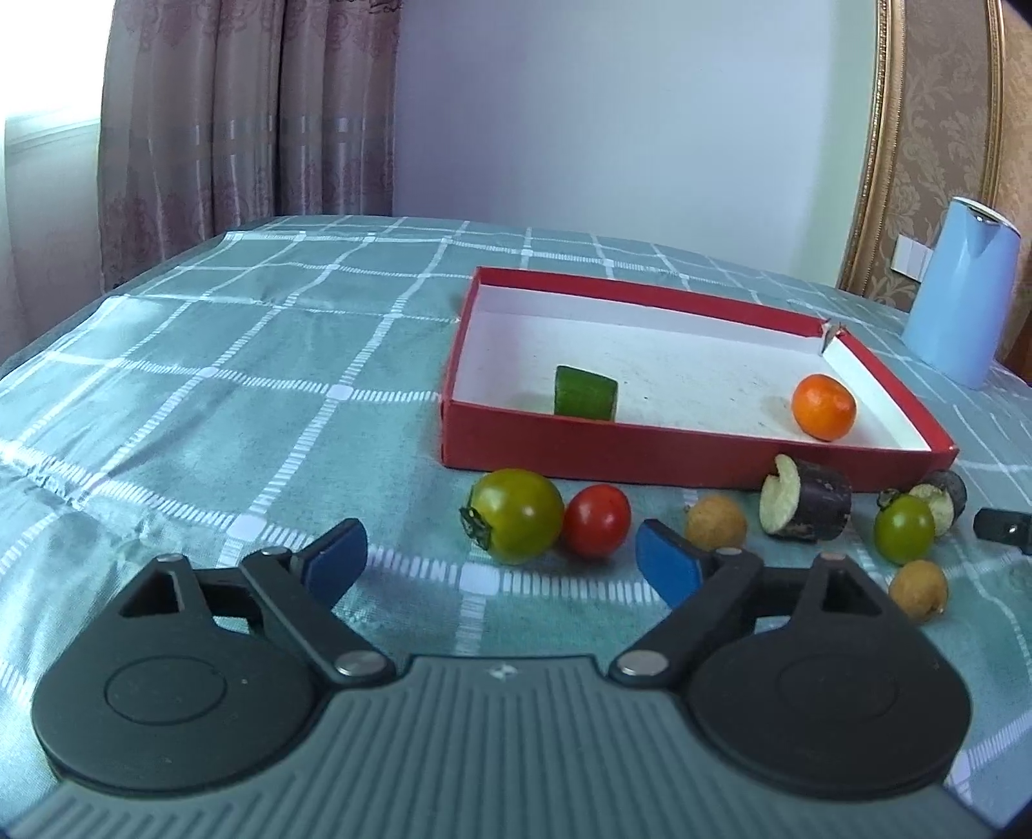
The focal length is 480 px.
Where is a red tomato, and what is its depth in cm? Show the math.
Position in the image: (597, 520)
Endpoints: (587, 559), (606, 484)
Size in pixels = √((606 − 587)² + (559 − 484)²) = 77 px
Actual size ≈ 2.9 cm
Distance = focal length × actual size ÷ size in pixels = 480 × 2.9 ÷ 77 = 18.1 cm
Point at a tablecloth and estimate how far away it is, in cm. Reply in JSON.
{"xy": [258, 401], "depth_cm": 23.5}
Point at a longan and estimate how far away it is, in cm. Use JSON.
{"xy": [714, 523], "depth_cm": 16.7}
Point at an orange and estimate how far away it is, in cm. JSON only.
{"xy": [824, 407], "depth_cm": 24.3}
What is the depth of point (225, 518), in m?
0.163
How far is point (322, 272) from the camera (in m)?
0.418
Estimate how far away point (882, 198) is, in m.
0.748
